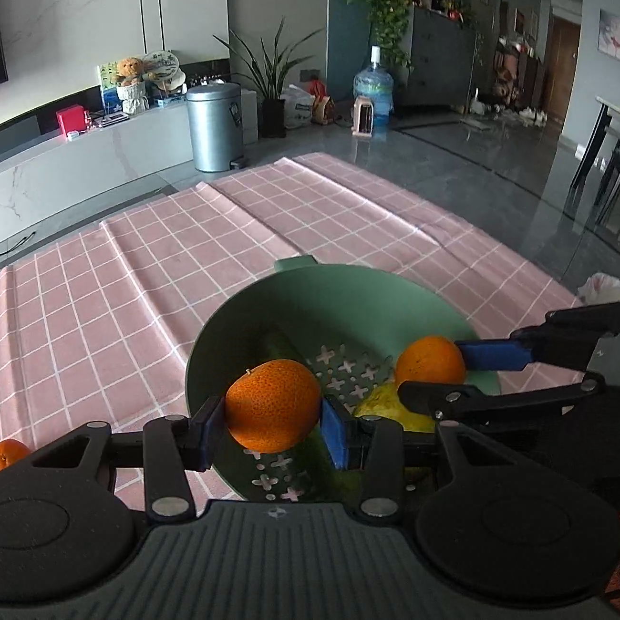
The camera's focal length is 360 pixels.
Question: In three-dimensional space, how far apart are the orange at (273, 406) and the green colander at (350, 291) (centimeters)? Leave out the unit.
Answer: 16.5

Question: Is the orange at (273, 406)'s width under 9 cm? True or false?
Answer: true

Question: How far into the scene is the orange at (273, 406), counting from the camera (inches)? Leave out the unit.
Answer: 5.3

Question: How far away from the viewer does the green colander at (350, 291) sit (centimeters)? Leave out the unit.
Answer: 27.8

